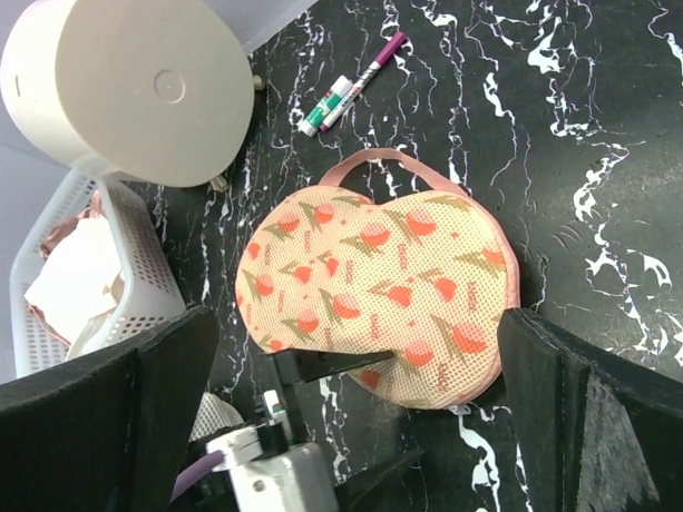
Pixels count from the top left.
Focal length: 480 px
how far away is the bag located at x=355, y=324 from the camera in this shot
Measure in inches. If it isn't there, say "none".
Answer:
16.4 inches
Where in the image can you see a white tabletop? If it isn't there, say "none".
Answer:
none
